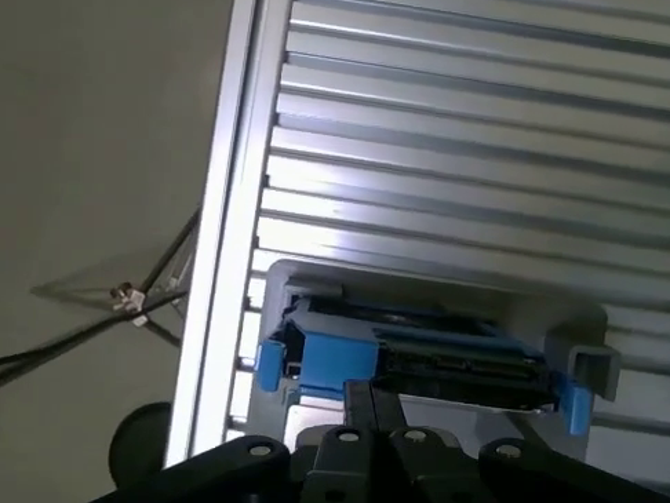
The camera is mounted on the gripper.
which of the surface at (171, 192) and the surface at (426, 301) does the camera see from farther away The surface at (171, 192).
Can you measure the surface at (57, 283) to the surface at (535, 343)? (in mm) 1080 mm.
Is the surface at (57, 283) in excess of 600 mm from the lens? True or false? True.
Tell me the distance from the camera to the surface at (184, 422). (in mm) 362 mm.
How far is the surface at (58, 445) located from the surface at (171, 192)? (in mm) 592 mm.
